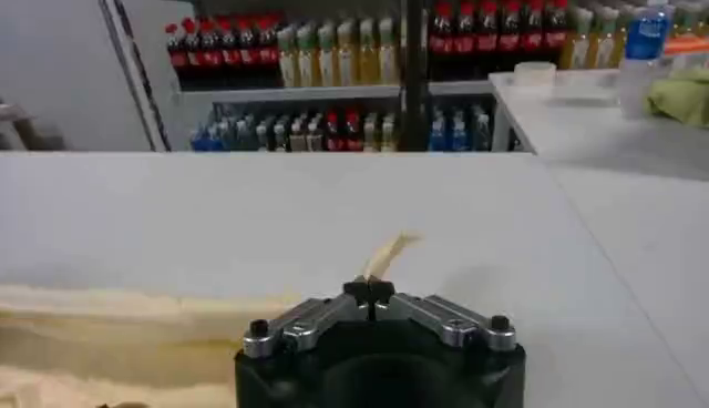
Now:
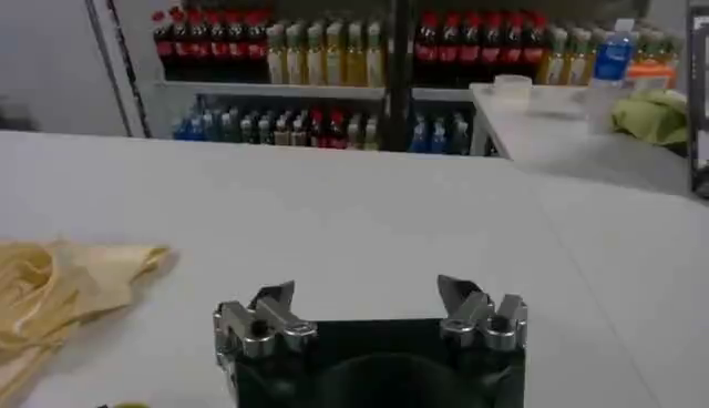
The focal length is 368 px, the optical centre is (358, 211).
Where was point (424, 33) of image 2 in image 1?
[438, 25]
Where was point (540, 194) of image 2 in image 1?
[570, 191]
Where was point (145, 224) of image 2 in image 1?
[152, 242]
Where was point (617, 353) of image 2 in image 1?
[675, 378]
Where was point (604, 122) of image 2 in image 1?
[639, 106]
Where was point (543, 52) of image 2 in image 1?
[566, 35]
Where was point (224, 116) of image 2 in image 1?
[239, 123]
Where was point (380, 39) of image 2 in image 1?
[392, 35]
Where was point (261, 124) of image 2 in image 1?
[277, 129]
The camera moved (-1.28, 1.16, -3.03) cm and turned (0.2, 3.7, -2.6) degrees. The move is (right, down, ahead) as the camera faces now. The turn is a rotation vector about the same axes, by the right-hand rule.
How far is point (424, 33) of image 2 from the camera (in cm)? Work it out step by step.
Same point in image 1: (438, 25)
Lens distortion: small
With the camera's turn undone = (438, 25) rotated by (-0.2, -3.7, 2.6) degrees = (421, 32)
Parallax in x = 421 − 424 = -3 px, too small to triangulate
Depth ≈ 121.9 cm
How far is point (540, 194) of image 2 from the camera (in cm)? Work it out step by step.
Same point in image 1: (570, 191)
Lens distortion: small
With the camera's turn undone = (570, 191) rotated by (-0.2, -3.7, 2.6) degrees = (540, 202)
Parallax in y = 202 − 194 = 8 px, too small to triangulate
Depth ≈ 53.0 cm
